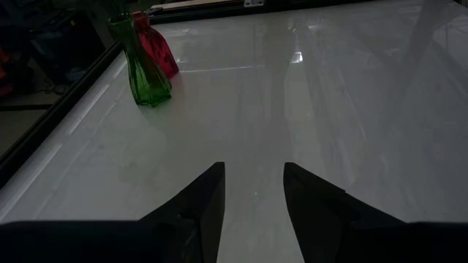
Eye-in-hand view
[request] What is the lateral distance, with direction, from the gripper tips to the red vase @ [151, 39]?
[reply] 5.7in left
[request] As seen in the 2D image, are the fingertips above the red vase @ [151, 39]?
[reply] no
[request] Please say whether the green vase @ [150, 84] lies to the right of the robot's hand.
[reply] no
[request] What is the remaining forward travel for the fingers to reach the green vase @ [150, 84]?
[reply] 10.8in
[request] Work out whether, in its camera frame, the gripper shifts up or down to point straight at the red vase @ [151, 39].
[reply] up
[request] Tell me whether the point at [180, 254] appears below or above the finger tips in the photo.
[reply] below
